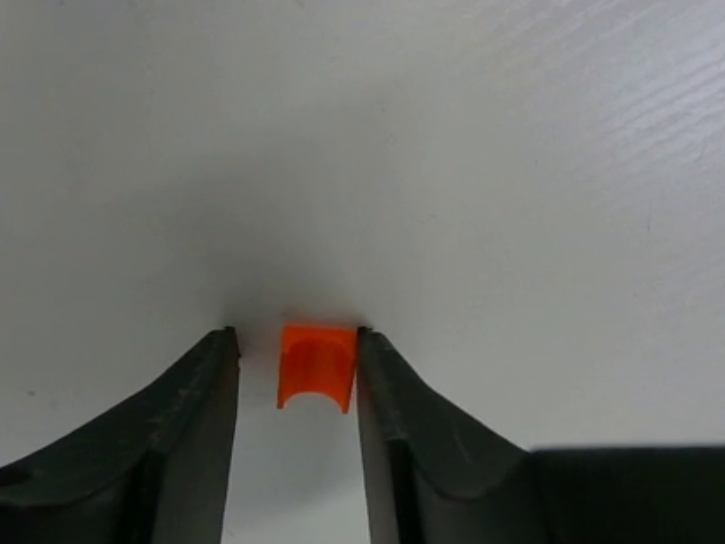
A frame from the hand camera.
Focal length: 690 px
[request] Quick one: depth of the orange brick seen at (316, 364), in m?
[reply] 0.148 m.
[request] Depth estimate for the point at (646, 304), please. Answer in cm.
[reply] Depth: 14.8 cm.
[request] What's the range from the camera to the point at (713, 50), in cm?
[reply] That's 12.0 cm.
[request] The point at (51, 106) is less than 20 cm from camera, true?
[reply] yes
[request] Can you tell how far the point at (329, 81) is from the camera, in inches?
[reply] 4.7 in.
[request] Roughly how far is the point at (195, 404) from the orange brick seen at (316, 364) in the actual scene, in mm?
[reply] Around 44 mm.
